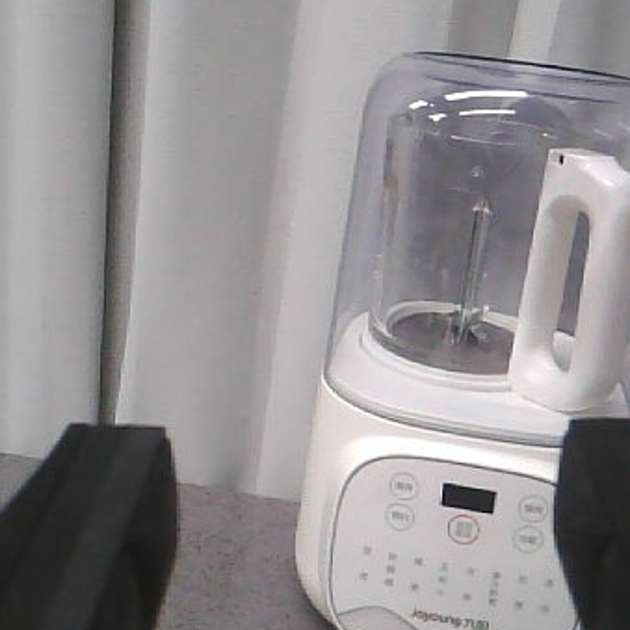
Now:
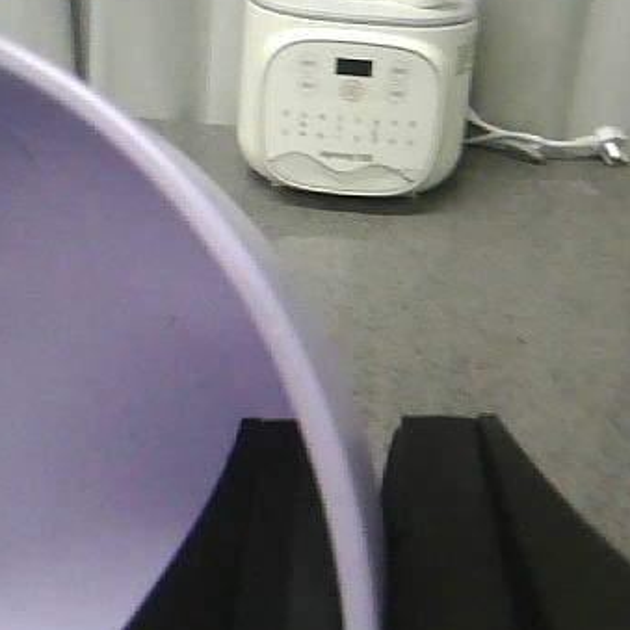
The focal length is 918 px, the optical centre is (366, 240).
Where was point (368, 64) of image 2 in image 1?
[489, 495]
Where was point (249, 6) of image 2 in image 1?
[326, 390]
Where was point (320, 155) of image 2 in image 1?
[412, 614]
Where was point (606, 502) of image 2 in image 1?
out of view
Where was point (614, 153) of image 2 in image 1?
out of view
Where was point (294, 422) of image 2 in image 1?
on the gripper
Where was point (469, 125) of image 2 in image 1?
hidden
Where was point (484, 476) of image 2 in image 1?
on the gripper
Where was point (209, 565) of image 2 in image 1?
on the gripper
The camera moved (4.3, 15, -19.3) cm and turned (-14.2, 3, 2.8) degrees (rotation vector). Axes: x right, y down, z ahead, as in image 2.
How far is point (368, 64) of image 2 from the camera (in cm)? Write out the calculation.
In image 1: (489, 495)
Lens distortion: small
With the camera's turn undone = (489, 495) rotated by (14.2, -3, -2.8) degrees = (443, 256)
Disparity in y = 256 - 64 = 192 px
Pixels from centre = 256 - 240 = 16 px
Depth = (focal length × move down - pixels from centre × move ahead) / disparity = (918 × 15 - 16 × (-19.3)) / 192 = (13770 - (-308.8)) / 192 = 14078.8 / 192 = 73.3 cm
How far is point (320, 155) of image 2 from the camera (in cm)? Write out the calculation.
In image 1: (412, 614)
Lens distortion: small
With the camera's turn undone = (412, 614) rotated by (14.2, -3, -2.8) degrees = (374, 367)
Disparity in y = 367 - 155 = 212 px
Pixels from centre = 367 - 240 = 127 px
Depth = (focal length × move down - pixels from centre × move ahead) / disparity = (918 × 15 - 127 × (-19.3)) / 212 = (13770 - (-2451.1)) / 212 = 16221.1 / 212 = 76.5 cm
